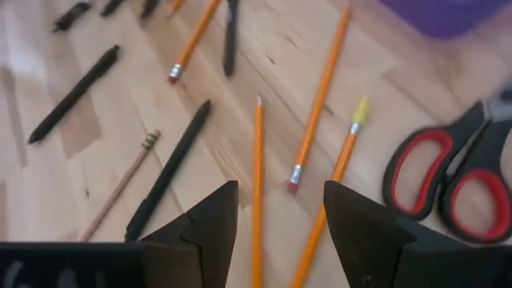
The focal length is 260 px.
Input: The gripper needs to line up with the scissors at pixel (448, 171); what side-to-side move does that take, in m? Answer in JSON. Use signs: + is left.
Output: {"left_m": -0.117}
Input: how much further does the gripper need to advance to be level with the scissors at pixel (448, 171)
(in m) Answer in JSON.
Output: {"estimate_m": 0.060}
